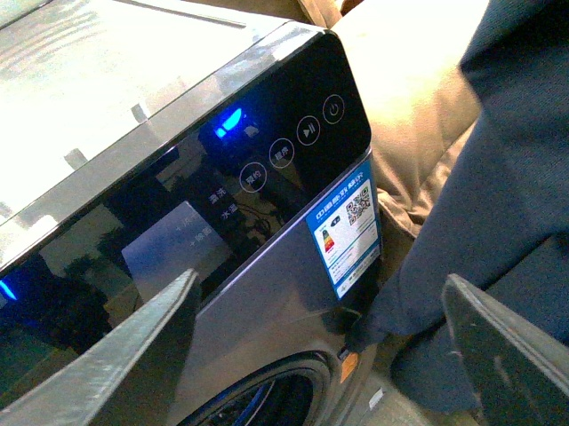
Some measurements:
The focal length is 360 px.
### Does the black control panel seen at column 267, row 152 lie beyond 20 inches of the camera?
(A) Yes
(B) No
(B) No

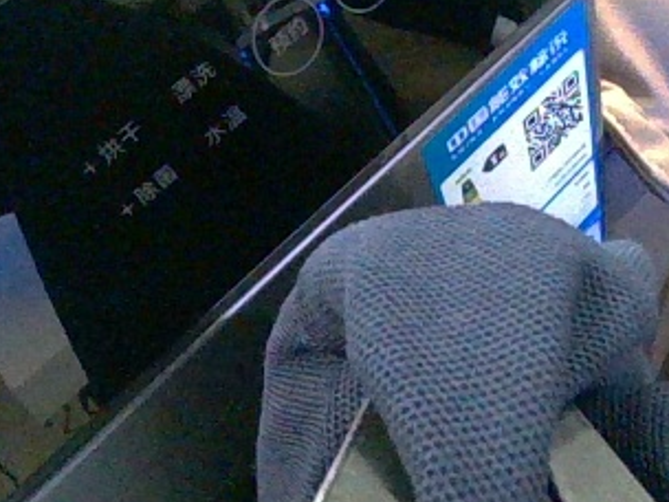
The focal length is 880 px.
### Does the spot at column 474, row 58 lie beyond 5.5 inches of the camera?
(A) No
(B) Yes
(B) Yes

